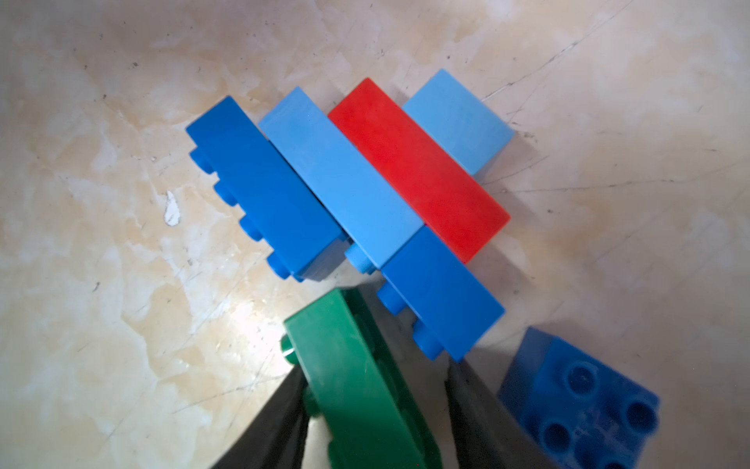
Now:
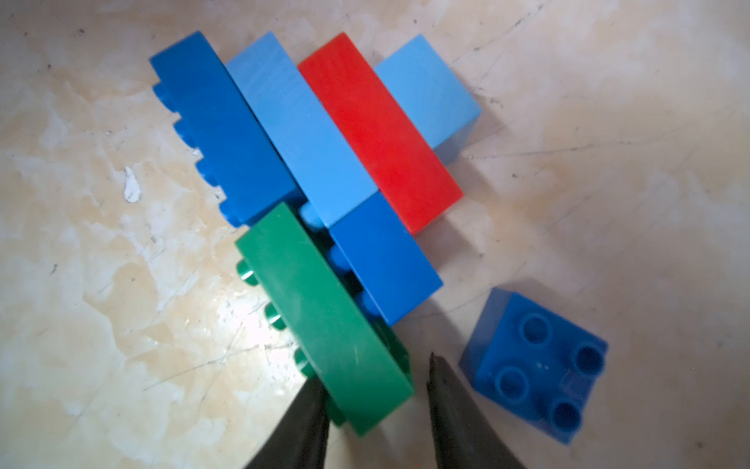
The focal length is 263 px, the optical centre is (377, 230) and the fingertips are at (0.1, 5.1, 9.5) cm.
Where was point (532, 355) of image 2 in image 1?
[577, 406]
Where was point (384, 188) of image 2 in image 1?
[430, 221]
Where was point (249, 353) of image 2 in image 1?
[277, 381]
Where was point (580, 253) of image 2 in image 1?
[621, 295]
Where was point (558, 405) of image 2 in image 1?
[607, 465]
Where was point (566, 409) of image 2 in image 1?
[615, 467]
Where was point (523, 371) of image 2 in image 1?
[567, 424]
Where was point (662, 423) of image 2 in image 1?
out of view
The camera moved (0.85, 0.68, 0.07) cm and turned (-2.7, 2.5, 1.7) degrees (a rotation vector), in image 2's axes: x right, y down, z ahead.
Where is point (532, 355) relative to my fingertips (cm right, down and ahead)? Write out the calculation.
Match in image 1: (577, 406)
Lens distortion: small
Without the rotation = (577, 406) rotated by (2.7, -2.5, -1.7) degrees = (559, 378)
Parallax in x = 559 - 532 = 27 px
Pixels from centre = 559 - 377 = 182 px
Depth = (focal length · move right - pixels from centre · move ahead) / parallax = (263 · 0.85 - 182 · 0.07) / 27 = (223.55 - 12.74) / 27 = 210.81 / 27 = 7.8 cm
Right of the camera ≈ 4.6 cm
Down from the camera ≈ 3.5 cm
Offset = (right, down, depth) - fingertips = (4.6, 3.5, 7.8) - (0.1, 5.1, 9.5) = (4.5, -1.6, -1.7) cm
Between the fingers? no
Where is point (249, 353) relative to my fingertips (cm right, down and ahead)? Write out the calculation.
Match in image 1: (277, 381)
Lens distortion: small
Without the rotation = (277, 381) rotated by (2.7, -2.5, -1.7) degrees = (271, 370)
Parallax in x = 271 - 249 = 22 px
Pixels from centre = 271 - 377 = -106 px
Depth = (focal length · move right - pixels from centre · move ahead) / parallax = (263 · 0.85 - (-106) · 0.07) / 22 = (223.55 - (-7.42)) / 22 = 230.97 / 22 = 10.5 cm
Right of the camera ≈ -5.1 cm
Down from the camera ≈ 4.6 cm
Offset = (right, down, depth) - fingertips = (-5.1, 4.6, 10.5) - (0.1, 5.1, 9.5) = (-5.2, -0.5, 1.0) cm
Between the fingers? no
